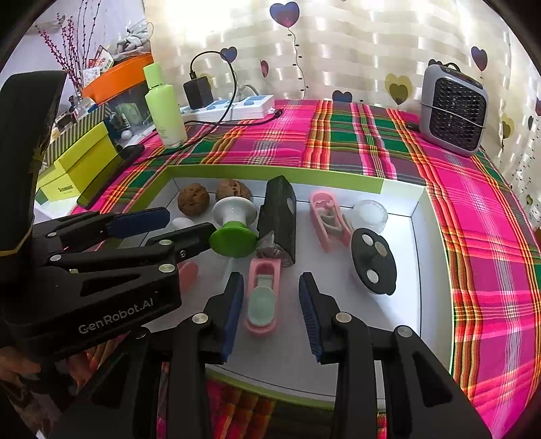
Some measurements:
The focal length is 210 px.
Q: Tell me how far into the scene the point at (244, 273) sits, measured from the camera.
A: 14.2 centimetres
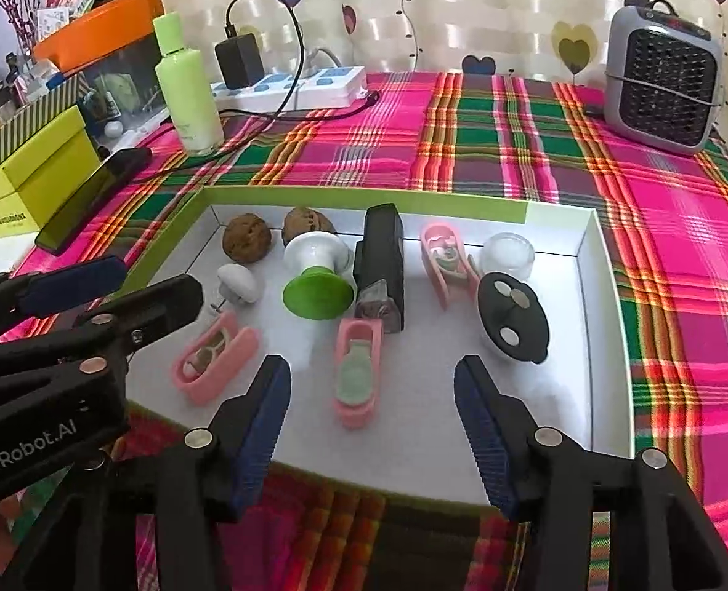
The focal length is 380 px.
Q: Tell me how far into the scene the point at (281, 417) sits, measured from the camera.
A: 10.5 centimetres
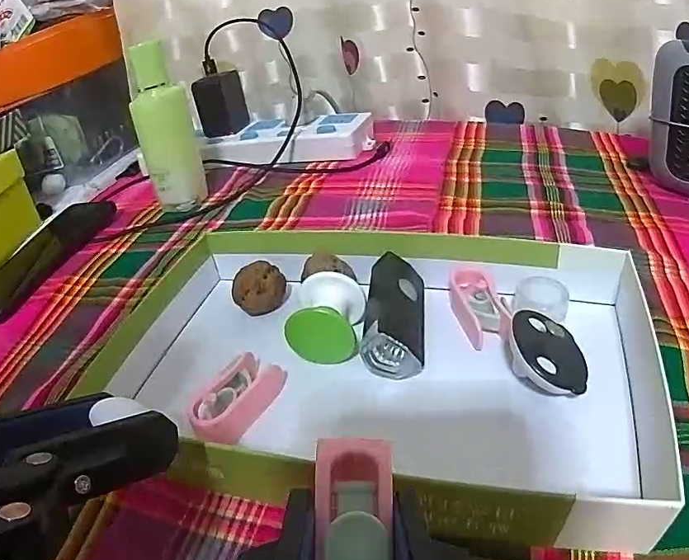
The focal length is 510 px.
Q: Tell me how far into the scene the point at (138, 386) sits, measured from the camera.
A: 24.1 centimetres
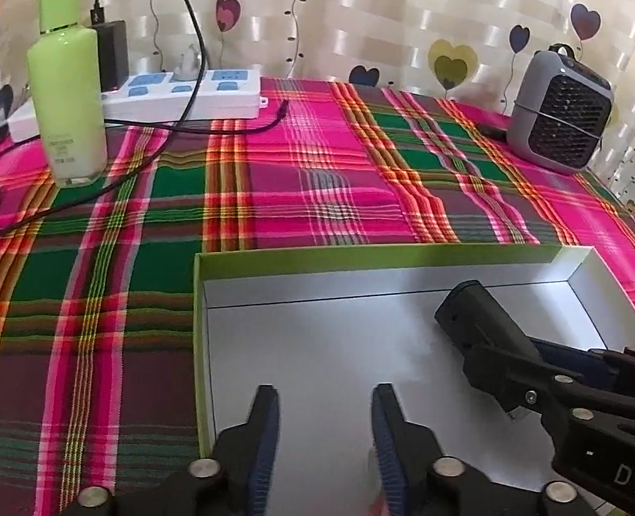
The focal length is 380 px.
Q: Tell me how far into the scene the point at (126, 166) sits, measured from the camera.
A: 24.7 centimetres
